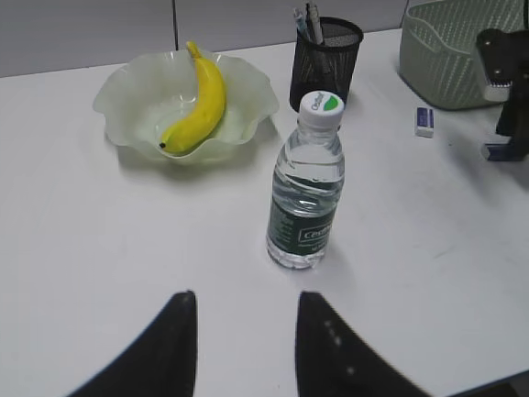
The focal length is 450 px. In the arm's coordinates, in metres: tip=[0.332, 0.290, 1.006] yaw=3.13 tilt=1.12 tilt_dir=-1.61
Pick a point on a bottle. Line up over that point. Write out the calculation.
Bottle: at (306, 196)
Going straight down, the gripper lands: below the picture
Gap right in the picture ≈ 0.061 m
Gap up in the picture ≈ 0.196 m
Picture right, in the arm's axes = (cos(yaw), sin(yaw)) = (cos(3.13), sin(3.13)) = (-1.000, 0.012)
Picture up, in the arm's axes = (-sin(yaw), cos(yaw)) = (-0.012, -1.000)
Move = gap right * picture right + gap up * picture up = 0.061 * (-1.000, 0.012) + 0.196 * (-0.012, -1.000) = (-0.063, -0.195) m
Goal = tip + move = (0.332, 0.290) + (-0.063, -0.195) = (0.269, 0.095) m
Length of the move = sqrt((-0.063)^2 + (-0.195)^2) = 0.205 m
Lined up before moving (within 0.02 m)? 0.205 >= 0.02, so no
